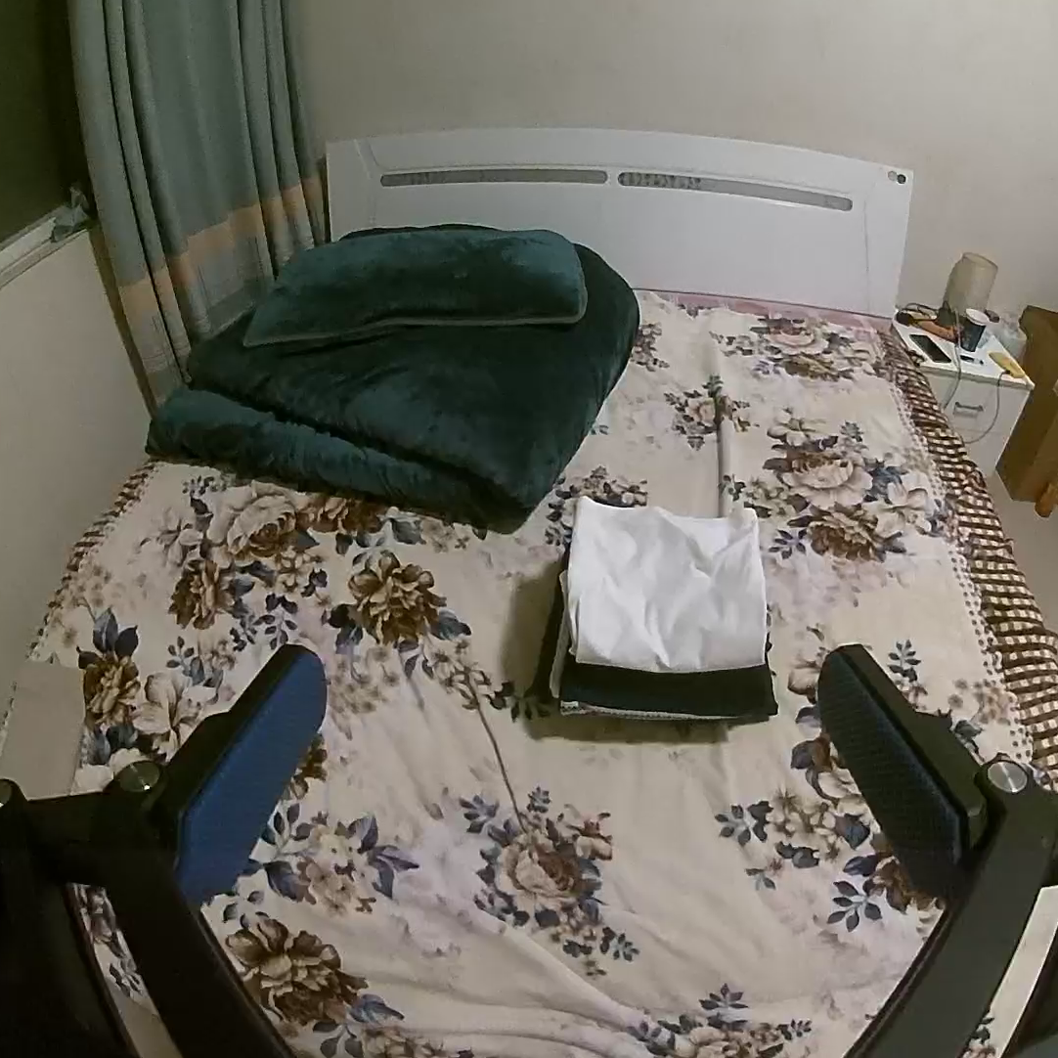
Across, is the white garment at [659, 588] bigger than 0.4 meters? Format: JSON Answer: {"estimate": false}
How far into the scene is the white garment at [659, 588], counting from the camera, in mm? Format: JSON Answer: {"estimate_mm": 629}
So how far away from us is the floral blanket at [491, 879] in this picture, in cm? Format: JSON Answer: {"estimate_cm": 52.5}
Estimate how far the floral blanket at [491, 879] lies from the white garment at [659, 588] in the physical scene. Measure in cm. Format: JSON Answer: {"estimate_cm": 37.2}
